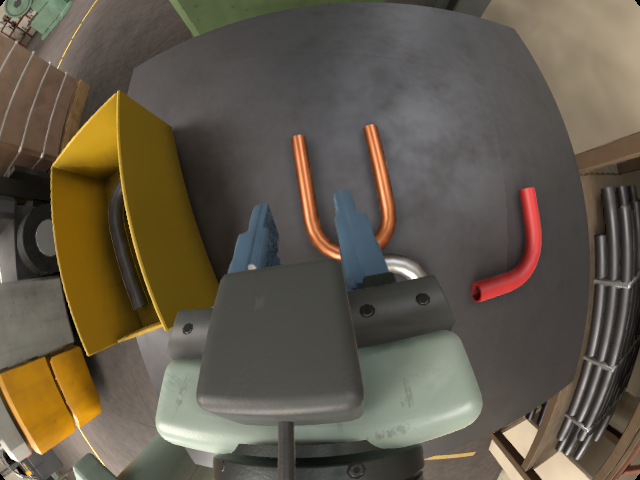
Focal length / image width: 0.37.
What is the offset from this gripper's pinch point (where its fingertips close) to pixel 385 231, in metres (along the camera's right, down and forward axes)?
(0.069, 0.009, 0.051)

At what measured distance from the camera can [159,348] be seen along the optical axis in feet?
0.77

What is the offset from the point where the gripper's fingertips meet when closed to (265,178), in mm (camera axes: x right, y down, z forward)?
(-44, -44, 71)

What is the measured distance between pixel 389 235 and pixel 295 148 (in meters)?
0.12

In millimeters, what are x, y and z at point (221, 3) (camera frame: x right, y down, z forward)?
(-286, -687, 404)

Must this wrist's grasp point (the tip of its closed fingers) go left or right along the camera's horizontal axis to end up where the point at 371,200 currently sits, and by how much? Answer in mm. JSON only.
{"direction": "right", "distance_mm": 60}

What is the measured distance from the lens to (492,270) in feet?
0.71

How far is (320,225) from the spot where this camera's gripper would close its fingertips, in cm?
5.9

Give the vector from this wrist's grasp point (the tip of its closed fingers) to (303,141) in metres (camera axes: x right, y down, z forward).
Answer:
(-0.006, -0.077, 0.056)

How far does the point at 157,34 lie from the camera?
1040 millimetres

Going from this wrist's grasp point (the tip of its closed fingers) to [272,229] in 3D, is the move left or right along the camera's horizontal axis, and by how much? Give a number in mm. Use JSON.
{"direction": "left", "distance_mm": 19}

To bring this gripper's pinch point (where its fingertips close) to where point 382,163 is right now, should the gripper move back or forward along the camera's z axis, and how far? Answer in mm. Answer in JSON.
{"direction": "forward", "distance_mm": 51}

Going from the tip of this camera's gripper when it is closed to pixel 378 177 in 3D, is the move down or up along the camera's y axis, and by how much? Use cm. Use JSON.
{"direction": "up", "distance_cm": 4.0}

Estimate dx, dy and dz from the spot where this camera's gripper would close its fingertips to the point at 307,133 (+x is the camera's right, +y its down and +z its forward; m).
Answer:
(-0.003, -0.091, 0.069)

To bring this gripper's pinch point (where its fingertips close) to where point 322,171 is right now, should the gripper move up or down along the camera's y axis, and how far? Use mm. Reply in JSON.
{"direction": "up", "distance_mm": 50}

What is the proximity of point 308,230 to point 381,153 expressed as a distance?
0.327 feet

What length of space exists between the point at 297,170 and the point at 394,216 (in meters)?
0.10

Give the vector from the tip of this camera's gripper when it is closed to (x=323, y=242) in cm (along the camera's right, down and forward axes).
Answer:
(1.3, 1.9, 5.3)

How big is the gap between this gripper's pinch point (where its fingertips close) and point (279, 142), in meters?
0.11

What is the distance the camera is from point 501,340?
215mm
